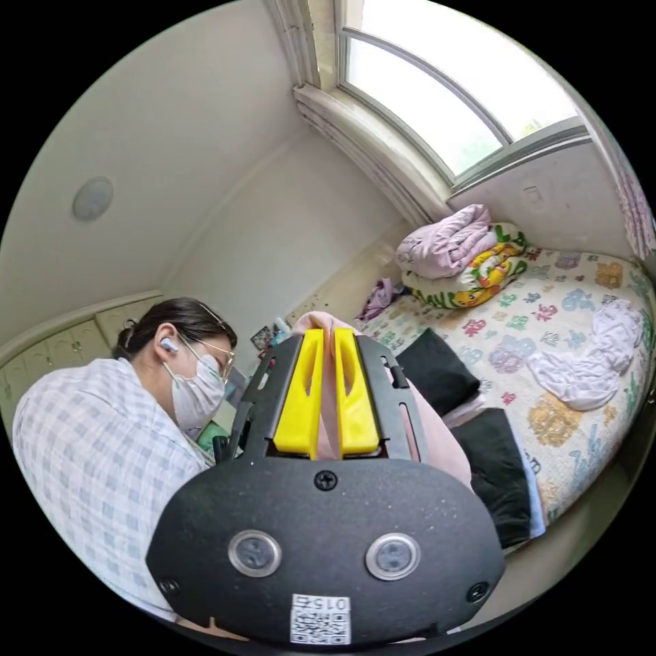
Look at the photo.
> Which one is more distant from the lens: the spot at [256, 225] or the spot at [386, 341]?
A. the spot at [256, 225]
B. the spot at [386, 341]
A
> Camera distance of the spot at [186, 258]?
A. 7.5 feet
B. 15.9 feet
C. 10.9 feet
A
> distance from camera to the spot at [240, 253]?
A. 13.1 feet
B. 7.2 feet
C. 23.6 feet
D. 42.5 feet
B
> Based on this photo, what's the distance between the spot at [386, 341] and the spot at [317, 165]?
A. 7.1 feet
B. 11.9 feet
A
> Work out how far the spot at [374, 273] is from the spot at [256, 225].
A. 18.9 feet
B. 2.7 feet
C. 9.9 feet
D. 5.1 feet
D
